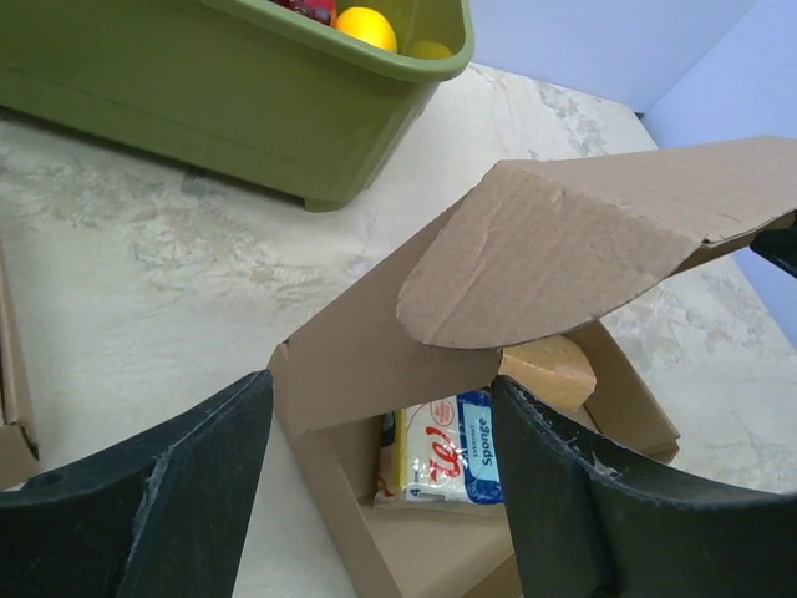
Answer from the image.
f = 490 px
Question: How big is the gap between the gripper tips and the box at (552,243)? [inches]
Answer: 2.7

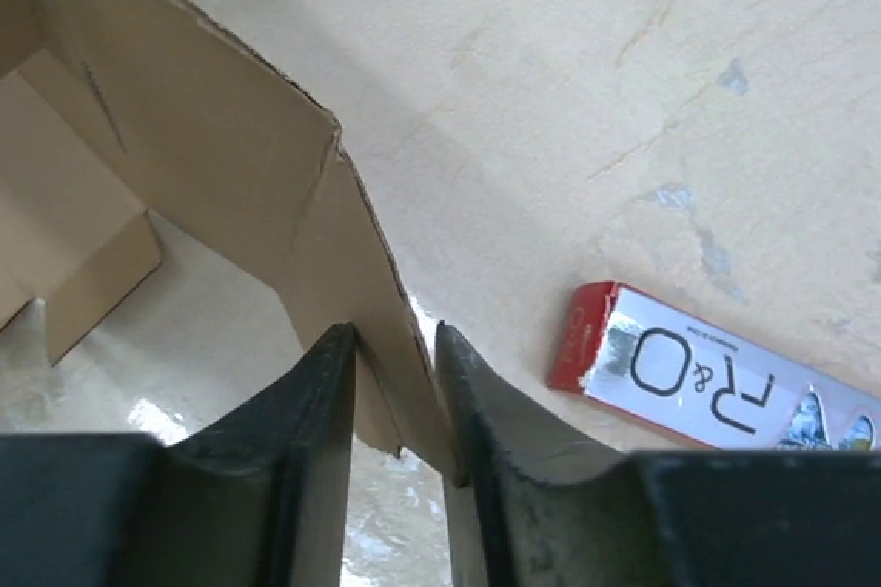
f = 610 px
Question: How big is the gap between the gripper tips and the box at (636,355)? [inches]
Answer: 5.2

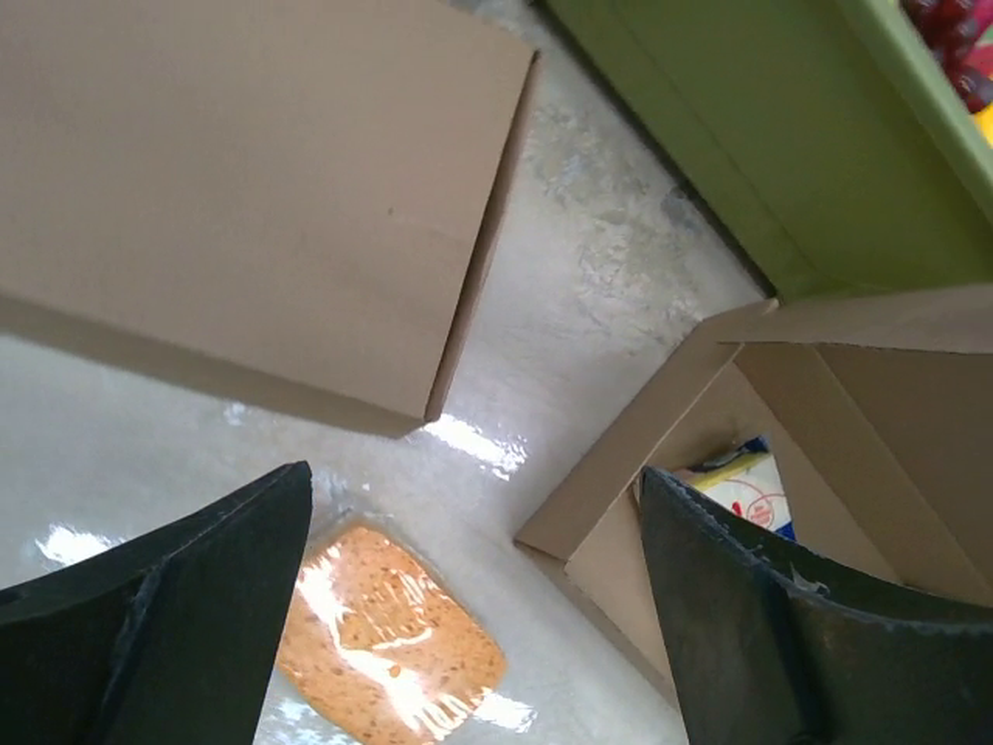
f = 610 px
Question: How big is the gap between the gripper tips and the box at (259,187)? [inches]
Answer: 6.1

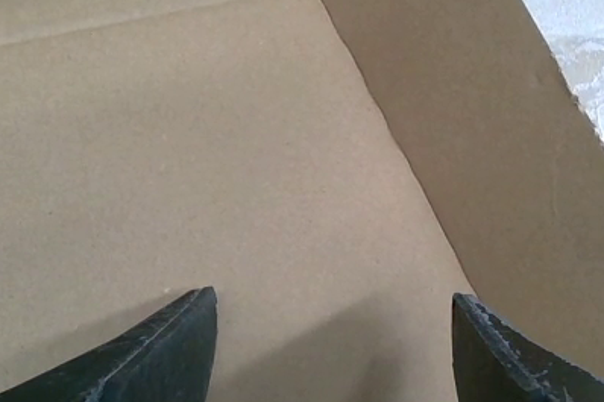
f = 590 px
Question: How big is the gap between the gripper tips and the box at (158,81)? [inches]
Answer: 3.2

